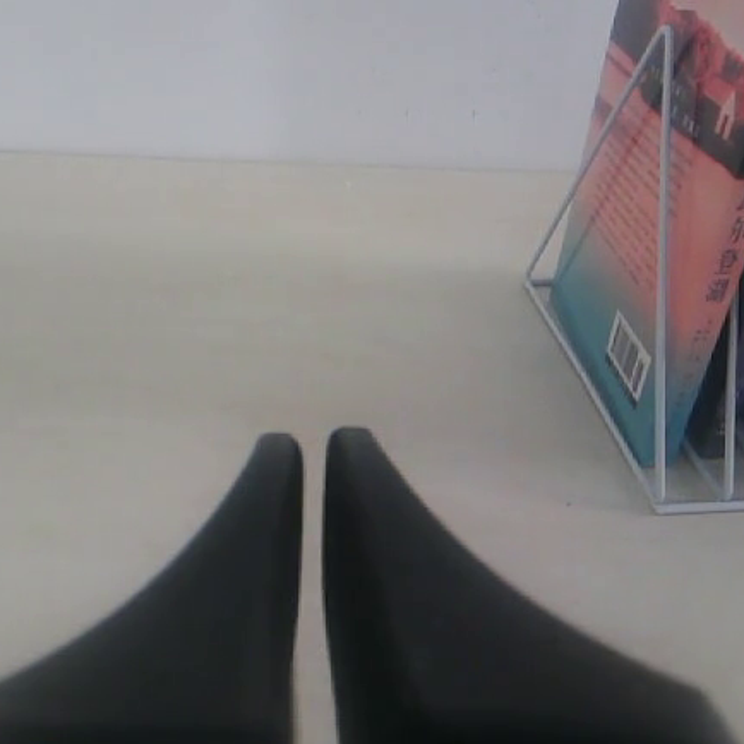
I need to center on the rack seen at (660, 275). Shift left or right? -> right
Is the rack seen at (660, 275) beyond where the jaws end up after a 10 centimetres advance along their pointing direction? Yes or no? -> yes
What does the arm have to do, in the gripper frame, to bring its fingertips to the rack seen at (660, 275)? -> right by 15.6 centimetres; down by 5.1 centimetres; forward by 26.6 centimetres
